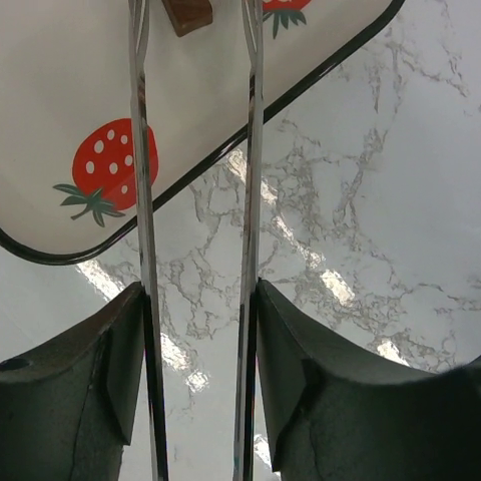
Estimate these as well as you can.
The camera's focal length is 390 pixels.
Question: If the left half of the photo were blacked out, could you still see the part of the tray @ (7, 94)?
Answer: no

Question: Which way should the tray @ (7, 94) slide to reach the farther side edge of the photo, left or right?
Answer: right

